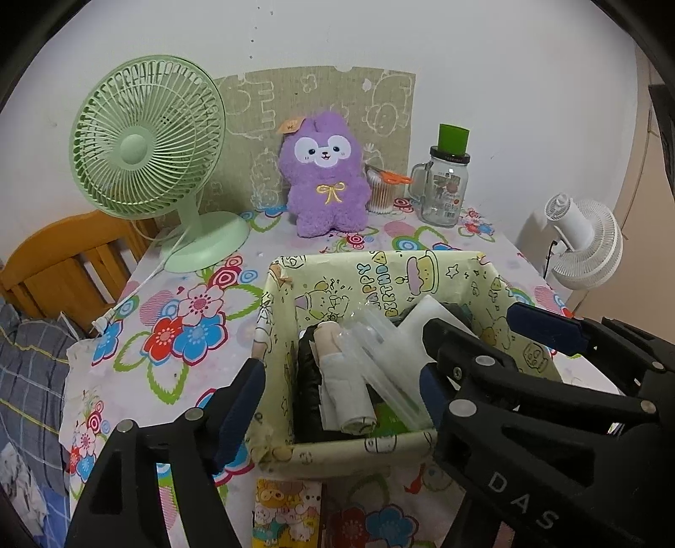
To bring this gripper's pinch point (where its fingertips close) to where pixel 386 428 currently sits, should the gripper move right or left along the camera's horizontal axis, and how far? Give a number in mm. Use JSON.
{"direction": "right", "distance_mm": 32}

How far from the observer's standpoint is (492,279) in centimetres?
19.9

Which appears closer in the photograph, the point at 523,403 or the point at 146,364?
the point at 523,403

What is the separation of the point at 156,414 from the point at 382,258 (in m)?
0.27

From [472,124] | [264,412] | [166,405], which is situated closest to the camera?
[264,412]

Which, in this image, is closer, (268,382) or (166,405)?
(268,382)

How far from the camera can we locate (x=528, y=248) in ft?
2.35

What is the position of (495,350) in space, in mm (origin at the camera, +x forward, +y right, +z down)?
(80, 56, 20)

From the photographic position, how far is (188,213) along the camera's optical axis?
0.35 meters

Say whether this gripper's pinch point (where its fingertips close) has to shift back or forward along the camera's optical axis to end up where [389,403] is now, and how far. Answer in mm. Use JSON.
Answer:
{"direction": "forward", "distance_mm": 35}

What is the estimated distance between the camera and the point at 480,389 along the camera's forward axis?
0.233ft

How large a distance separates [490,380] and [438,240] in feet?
1.25

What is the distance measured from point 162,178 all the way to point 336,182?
25.0cm

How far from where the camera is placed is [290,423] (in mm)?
160

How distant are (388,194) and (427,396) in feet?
1.39

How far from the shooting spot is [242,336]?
0.27 m

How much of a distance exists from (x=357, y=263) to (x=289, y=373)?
0.10 metres

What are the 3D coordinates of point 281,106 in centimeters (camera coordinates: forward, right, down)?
(36.5, -10.6, -33.5)

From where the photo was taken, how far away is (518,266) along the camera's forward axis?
0.36m

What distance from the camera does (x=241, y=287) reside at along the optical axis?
1.070 feet

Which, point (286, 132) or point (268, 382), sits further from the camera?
point (286, 132)

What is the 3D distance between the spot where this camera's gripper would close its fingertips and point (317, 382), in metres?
0.07

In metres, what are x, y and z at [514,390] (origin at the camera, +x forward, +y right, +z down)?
(0.061, 0.052, 0.029)

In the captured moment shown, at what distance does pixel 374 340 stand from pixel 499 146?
603 millimetres

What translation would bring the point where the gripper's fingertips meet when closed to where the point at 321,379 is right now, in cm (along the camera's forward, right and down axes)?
(6.5, -1.5, 3.2)

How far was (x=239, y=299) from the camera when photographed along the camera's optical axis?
1.020 ft

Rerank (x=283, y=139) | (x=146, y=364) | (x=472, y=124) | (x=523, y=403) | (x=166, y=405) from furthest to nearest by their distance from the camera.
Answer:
(x=472, y=124), (x=283, y=139), (x=146, y=364), (x=166, y=405), (x=523, y=403)
